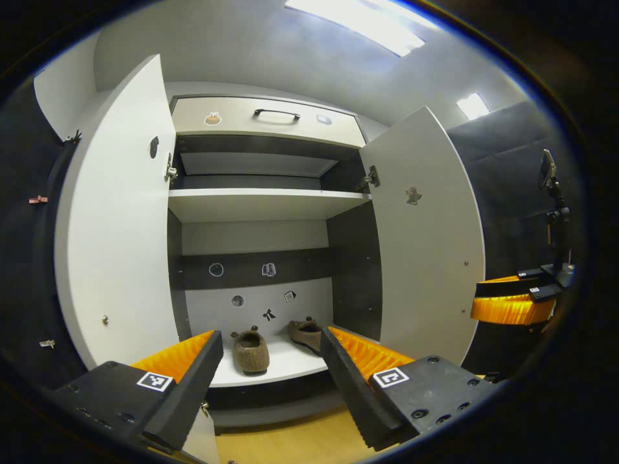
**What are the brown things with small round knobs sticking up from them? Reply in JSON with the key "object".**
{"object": "shoes"}

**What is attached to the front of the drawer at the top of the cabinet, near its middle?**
It is a dark, bar-shaped pull handle.

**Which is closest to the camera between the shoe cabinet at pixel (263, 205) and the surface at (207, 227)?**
It looks like the shoe cabinet at pixel (263, 205) is nearer.

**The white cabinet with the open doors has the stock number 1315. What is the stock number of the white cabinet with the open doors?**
1315

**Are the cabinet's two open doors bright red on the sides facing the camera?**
No, they are white.

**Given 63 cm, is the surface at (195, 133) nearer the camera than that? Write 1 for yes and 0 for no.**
1

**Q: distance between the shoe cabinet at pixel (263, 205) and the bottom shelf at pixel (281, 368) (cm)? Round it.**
Around 46 cm, point to point.

